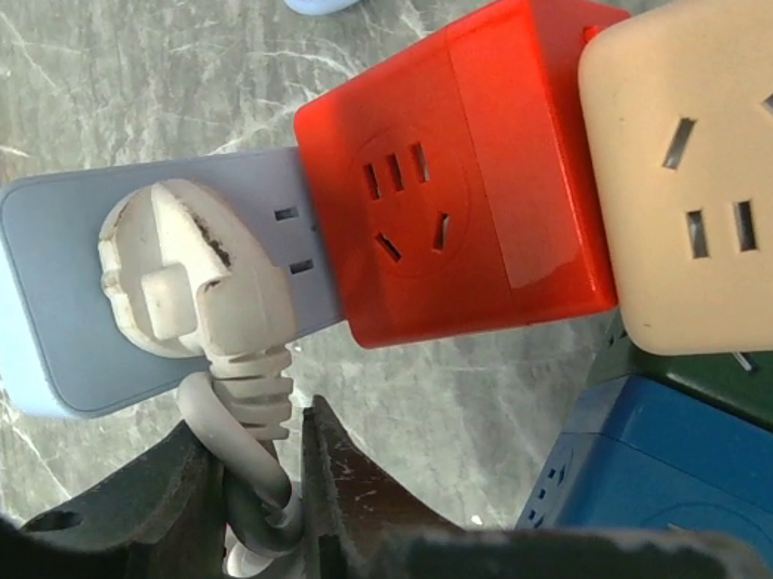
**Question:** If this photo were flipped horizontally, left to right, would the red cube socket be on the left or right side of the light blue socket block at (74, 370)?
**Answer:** Left.

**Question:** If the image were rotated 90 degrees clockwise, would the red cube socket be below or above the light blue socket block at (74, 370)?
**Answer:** Below.

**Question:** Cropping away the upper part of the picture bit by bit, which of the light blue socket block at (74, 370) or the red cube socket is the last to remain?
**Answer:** The light blue socket block.

